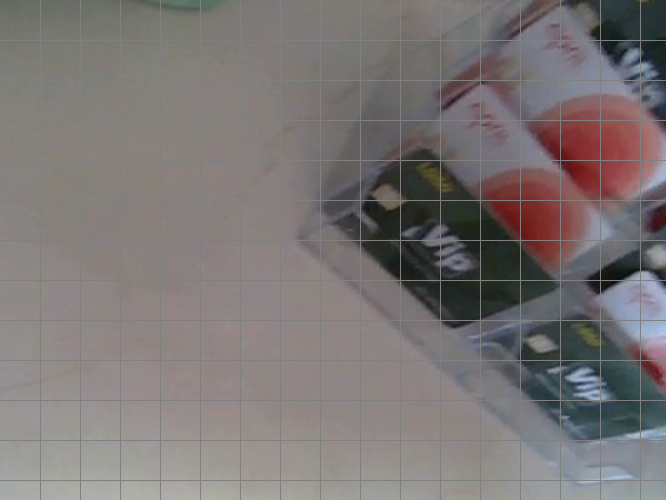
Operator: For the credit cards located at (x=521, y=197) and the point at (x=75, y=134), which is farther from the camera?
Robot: the credit cards located at (x=521, y=197)
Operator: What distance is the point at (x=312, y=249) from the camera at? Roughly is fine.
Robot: 30cm
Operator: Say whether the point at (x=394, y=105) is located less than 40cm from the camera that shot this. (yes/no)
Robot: yes
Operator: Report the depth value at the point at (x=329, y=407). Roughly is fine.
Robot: 29cm
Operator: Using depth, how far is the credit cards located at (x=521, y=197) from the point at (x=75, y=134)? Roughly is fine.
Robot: 17cm
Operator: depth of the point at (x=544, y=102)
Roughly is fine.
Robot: 29cm
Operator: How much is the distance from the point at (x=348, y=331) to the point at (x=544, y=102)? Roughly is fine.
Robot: 11cm
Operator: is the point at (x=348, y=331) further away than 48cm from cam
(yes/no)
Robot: no
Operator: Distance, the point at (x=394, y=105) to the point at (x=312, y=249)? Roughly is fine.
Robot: 7cm
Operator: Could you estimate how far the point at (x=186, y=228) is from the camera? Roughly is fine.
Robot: 27cm
